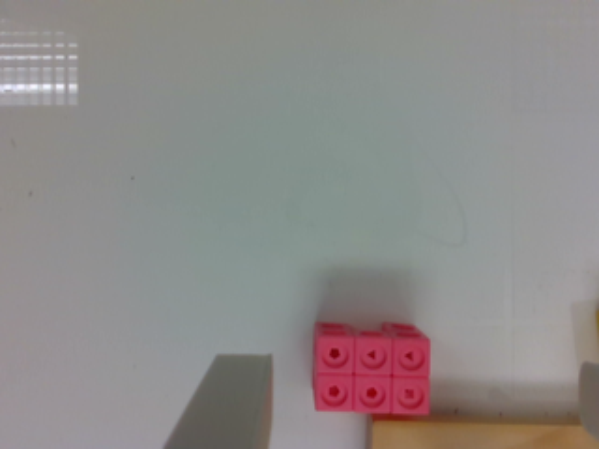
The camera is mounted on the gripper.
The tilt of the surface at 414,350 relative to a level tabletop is 10°.
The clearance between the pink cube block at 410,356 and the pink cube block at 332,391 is 2.0 centimetres.
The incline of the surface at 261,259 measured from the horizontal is 0°.
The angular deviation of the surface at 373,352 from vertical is 89°.
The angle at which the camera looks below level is 89°.
